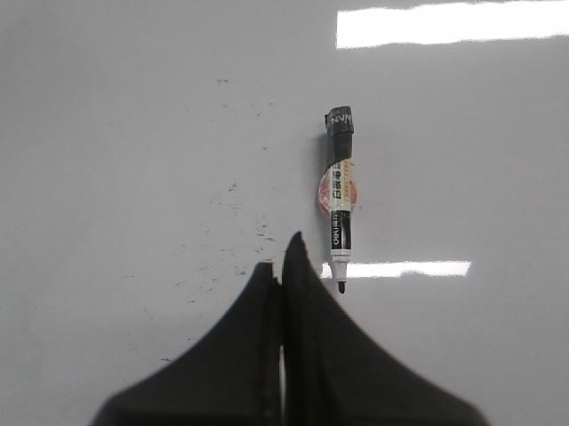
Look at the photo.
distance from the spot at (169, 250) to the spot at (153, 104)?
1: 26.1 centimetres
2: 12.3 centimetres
2

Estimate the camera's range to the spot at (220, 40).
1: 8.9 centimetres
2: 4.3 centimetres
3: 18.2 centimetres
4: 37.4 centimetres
4

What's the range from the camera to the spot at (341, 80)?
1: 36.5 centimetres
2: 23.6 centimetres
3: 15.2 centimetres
1

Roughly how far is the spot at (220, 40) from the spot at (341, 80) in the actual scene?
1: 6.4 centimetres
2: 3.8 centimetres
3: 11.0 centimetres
3

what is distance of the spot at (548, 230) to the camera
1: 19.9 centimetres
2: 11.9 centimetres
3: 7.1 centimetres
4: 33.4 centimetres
4

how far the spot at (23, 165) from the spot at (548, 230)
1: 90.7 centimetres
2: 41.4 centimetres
2

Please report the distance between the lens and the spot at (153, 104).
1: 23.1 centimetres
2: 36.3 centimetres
2

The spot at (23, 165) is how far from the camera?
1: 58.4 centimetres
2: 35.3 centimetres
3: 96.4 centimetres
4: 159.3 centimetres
2

